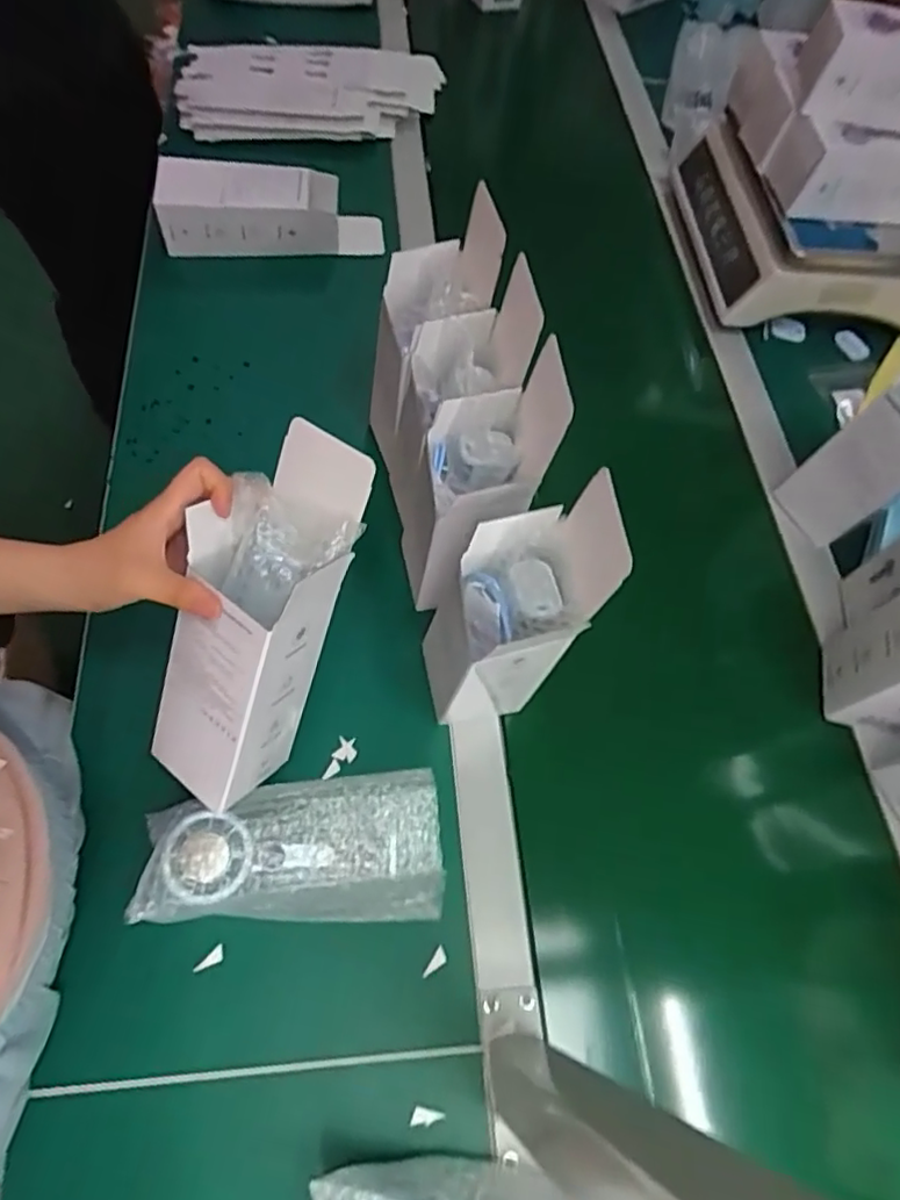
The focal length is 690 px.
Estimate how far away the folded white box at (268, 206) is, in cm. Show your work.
Opposite edges: (157, 217), (380, 219)
True size ≈ 25.4 cm
Size in pixels = √((380 − 157)² + (219 − 217)²) = 223 px
Depth = focal length × true size ÷ size in pixels = 690 × 25.4 ÷ 223 = 78.6 cm
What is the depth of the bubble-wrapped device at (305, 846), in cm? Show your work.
Opposite edges: (141, 874), (445, 870)
True size ≈ 21.3 cm
Size in pixels = √((445 − 141)² + (874 − 870)²) = 304 px
Depth = focal length × true size ÷ size in pixels = 690 × 21.3 ÷ 304 = 48.3 cm
